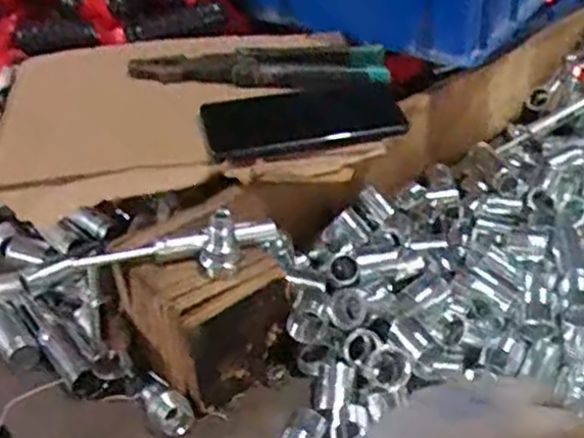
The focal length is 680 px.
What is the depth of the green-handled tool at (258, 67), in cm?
62.2
